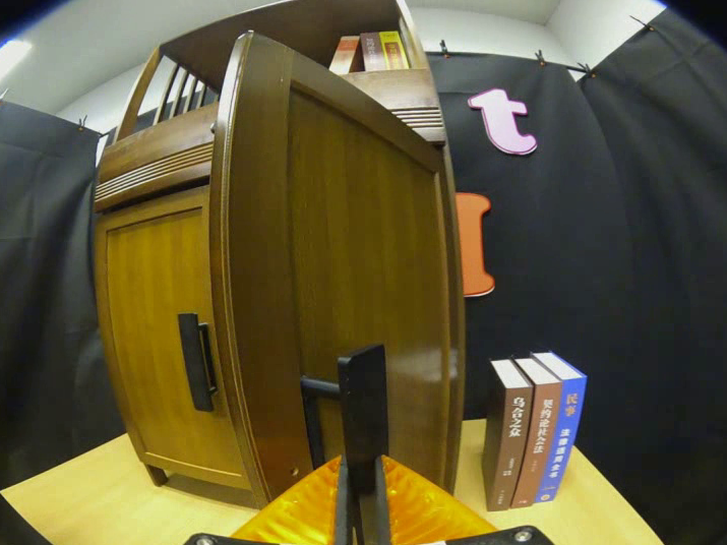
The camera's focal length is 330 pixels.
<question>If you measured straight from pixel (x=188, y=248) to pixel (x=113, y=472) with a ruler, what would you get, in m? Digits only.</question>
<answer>0.701</answer>
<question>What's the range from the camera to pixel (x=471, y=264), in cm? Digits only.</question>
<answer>90.7</answer>
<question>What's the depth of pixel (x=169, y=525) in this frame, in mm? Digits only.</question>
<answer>337</answer>
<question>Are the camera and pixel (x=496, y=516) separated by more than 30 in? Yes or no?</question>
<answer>No.</answer>
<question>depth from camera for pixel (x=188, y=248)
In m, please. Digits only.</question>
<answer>0.421</answer>
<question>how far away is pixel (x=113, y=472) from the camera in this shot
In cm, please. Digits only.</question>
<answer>47.8</answer>
